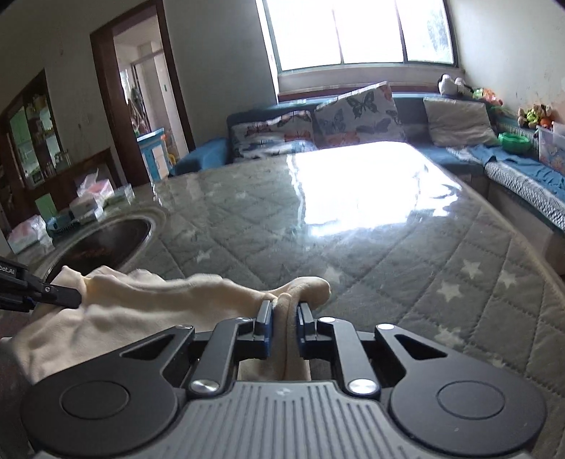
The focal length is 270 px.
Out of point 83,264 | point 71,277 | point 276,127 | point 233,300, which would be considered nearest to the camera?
point 233,300

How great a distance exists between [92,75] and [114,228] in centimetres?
254.7

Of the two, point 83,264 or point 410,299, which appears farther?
point 83,264

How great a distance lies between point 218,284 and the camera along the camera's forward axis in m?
0.176

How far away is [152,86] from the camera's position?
3.566 meters

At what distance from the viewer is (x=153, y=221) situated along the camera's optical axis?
0.418m

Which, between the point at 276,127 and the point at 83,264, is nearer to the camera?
the point at 83,264

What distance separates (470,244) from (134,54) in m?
4.742

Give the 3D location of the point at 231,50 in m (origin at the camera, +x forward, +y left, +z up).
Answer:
(1.783, 0.405, 1.437)

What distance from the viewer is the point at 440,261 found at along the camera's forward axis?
0.207 m

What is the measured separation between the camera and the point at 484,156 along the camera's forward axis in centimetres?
133.2

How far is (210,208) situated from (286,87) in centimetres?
246.6

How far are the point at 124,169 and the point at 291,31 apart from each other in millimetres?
2199

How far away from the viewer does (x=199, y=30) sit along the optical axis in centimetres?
168.2

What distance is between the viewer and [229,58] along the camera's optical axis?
5.969 ft

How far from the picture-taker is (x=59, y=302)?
16.9cm

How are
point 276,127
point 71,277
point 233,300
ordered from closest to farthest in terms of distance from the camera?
point 233,300 → point 71,277 → point 276,127

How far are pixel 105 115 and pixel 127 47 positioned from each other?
2.005 m

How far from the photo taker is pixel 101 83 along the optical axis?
186.6 cm

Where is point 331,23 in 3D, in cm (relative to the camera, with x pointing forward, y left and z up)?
(215.3, -49.9, 213.2)

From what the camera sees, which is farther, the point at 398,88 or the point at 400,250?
the point at 398,88

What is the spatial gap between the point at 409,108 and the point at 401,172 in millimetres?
1798

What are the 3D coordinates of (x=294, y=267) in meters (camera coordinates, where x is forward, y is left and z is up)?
(0.242, -0.011, -0.034)
